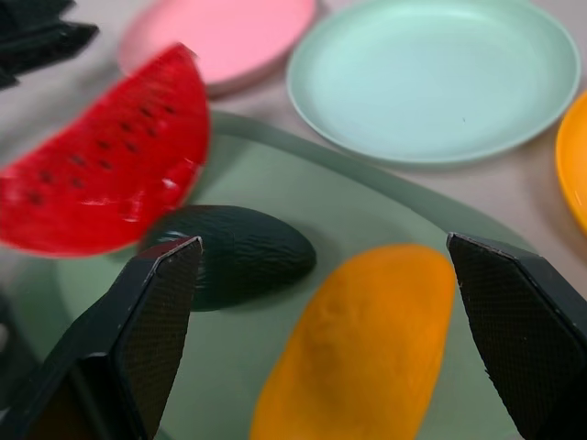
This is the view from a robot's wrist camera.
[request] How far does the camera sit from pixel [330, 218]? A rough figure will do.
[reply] It's roughly 21 cm from the lens.
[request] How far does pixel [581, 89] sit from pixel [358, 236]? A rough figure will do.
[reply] Straight line: 17 cm.
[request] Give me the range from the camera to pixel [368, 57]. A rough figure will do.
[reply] The camera is 28 cm from pixel [368, 57].
